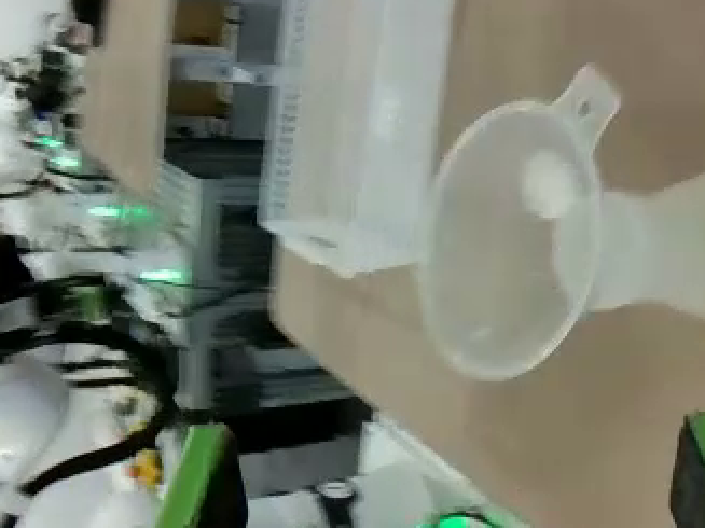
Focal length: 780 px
Q1. depth from camera for the spot at pixel 87,223
Use a full sentence.
A1. The camera is separated from the spot at pixel 87,223 by 2.6 m.

Q2. What's the camera depth reading for the spot at pixel 533,162? Use a full sentence.
A2. The camera sees the spot at pixel 533,162 at a depth of 0.3 m.

Q3. Given the spot at pixel 186,192 and the spot at pixel 210,113, return the one farther from the camera. Use a full sentence.
A3. Of the spot at pixel 186,192 and the spot at pixel 210,113, the one farther from the camera is the spot at pixel 210,113.

